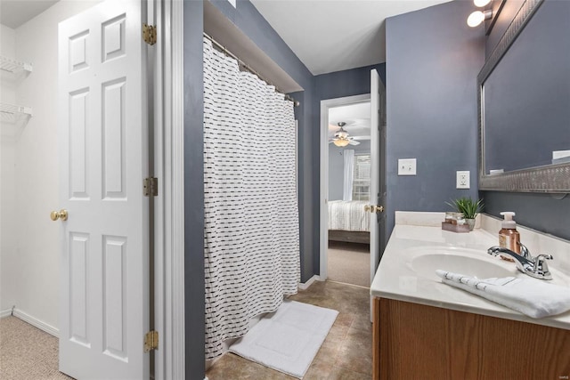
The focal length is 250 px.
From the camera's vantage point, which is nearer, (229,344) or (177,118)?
(177,118)

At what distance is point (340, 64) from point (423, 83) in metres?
1.12

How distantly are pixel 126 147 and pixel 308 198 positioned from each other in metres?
1.97

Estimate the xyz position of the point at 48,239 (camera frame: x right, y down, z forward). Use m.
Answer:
(-1.76, 0.37, 1.88)

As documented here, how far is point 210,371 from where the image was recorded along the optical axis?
1521mm

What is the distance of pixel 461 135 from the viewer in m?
1.75

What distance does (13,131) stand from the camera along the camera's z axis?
205cm

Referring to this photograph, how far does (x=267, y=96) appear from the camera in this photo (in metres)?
2.17

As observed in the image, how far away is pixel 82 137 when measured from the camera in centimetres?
138

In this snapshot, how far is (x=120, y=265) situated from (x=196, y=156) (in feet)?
2.18

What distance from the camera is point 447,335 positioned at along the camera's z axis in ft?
2.00

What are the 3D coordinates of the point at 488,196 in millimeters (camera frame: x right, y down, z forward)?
(1302, 40, 1613)

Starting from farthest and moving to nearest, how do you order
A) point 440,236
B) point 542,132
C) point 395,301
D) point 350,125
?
1. point 350,125
2. point 440,236
3. point 542,132
4. point 395,301

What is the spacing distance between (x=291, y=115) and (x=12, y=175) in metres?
2.45

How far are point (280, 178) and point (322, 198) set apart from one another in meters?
0.87

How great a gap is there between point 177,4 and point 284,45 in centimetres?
130

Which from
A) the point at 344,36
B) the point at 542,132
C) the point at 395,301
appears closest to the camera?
the point at 395,301

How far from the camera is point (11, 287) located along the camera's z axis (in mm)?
2104

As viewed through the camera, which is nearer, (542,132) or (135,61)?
(542,132)

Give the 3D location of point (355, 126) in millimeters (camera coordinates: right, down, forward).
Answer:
(1604, -1433, 5715)

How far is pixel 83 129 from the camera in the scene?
1.38m

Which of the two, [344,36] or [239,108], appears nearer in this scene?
[239,108]

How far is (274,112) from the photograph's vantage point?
7.29 feet
